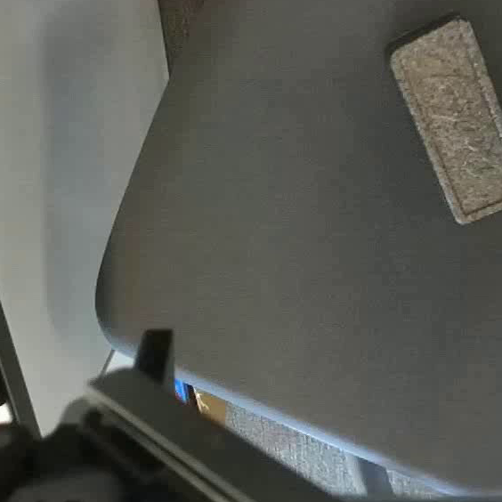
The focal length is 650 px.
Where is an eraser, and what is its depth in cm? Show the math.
Position in the image: (460, 119)
Opposite edges: (423, 29), (494, 212)
Size in the image = √((494 − 423)² + (212 − 29)²) = 196 px
Physical size ≈ 13.7 cm
Depth = focal length × physical size / size in the image = 650 × 13.7 / 196 = 45.4 cm
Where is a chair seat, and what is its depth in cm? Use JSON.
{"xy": [296, 203], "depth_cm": 48.3}
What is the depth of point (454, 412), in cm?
52.9
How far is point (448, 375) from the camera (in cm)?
51.7
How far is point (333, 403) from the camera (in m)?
0.54
